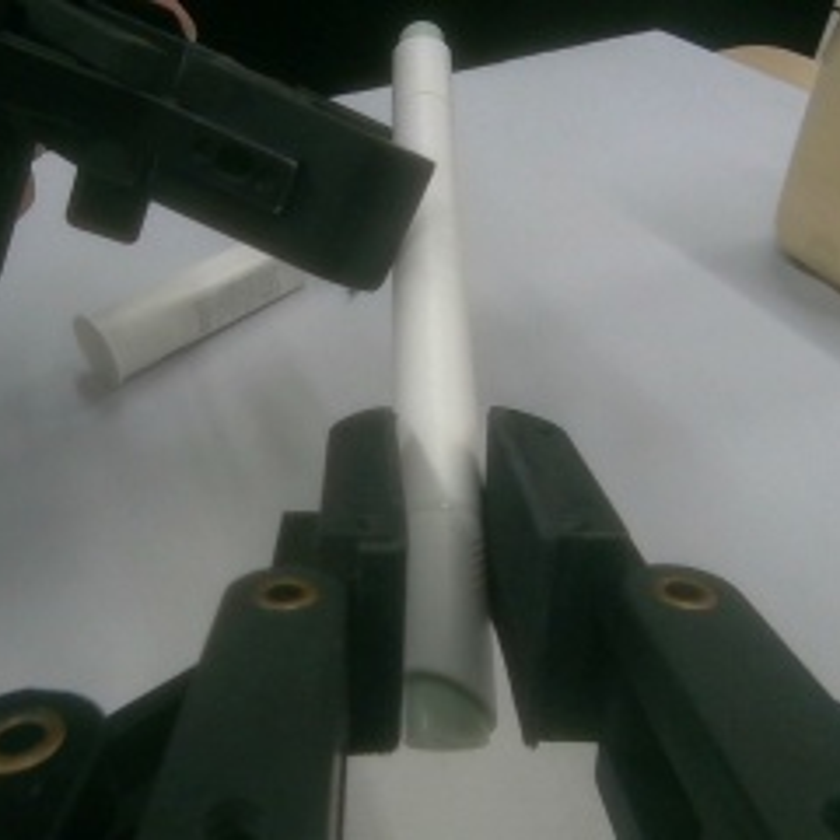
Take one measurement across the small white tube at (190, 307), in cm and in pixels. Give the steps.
Actual size ≈ 2.3 cm
Edge pixels: (176, 279), (206, 339)
Size in pixels = √((206 − 176)² + (339 − 279)²) = 67 px
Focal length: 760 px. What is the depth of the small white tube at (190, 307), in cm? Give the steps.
Depth = focal length × actual size / size in pixels = 760 × 2.3 / 67 = 26.1 cm
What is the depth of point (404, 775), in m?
0.163
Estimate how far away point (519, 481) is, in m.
0.080
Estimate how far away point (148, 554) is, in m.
0.211
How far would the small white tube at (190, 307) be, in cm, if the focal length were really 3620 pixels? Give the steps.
Depth = focal length × actual size / size in pixels = 3620 × 2.3 / 67 = 124.3 cm
